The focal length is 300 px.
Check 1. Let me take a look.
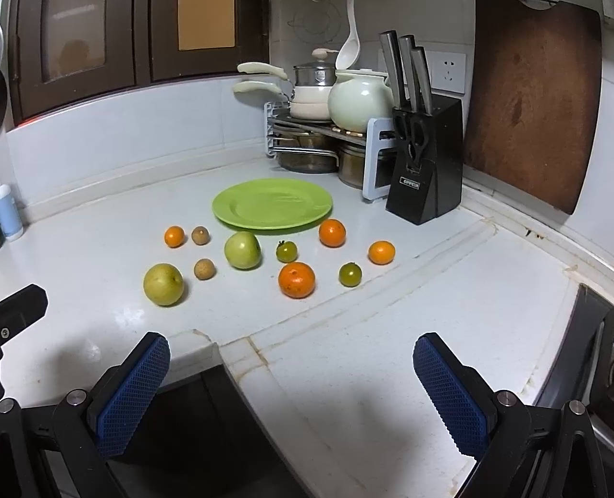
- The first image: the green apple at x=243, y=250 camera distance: 36.7 centimetres.
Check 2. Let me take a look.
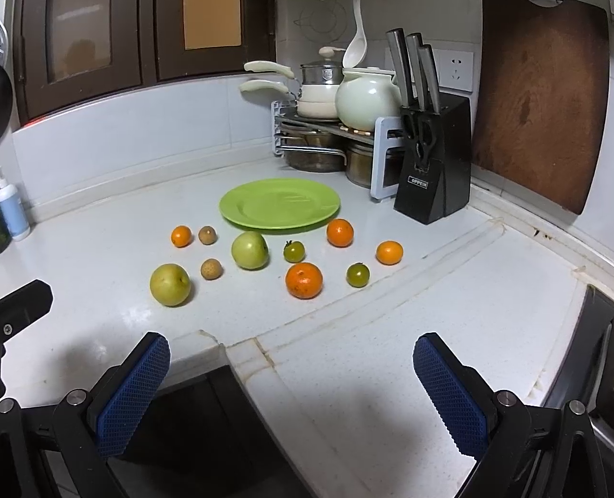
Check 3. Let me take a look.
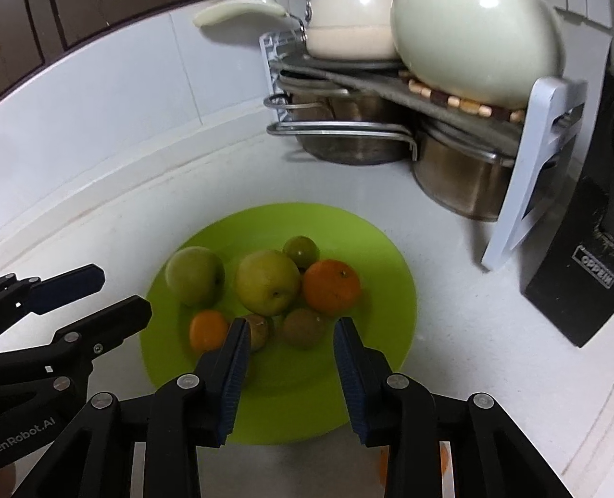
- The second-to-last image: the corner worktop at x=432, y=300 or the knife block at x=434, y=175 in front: The corner worktop.
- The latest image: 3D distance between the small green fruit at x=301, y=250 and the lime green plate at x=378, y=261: 6.3 centimetres.
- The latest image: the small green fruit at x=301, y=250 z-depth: 23.6 centimetres.
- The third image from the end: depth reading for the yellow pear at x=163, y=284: 30.3 centimetres.
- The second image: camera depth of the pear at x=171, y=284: 30.6 centimetres.
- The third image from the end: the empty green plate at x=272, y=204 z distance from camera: 55.8 centimetres.
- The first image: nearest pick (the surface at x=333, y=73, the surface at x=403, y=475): The surface at x=403, y=475.
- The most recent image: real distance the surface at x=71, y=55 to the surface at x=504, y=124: 50.8 centimetres.
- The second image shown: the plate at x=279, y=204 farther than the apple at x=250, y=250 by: 18.8 centimetres.
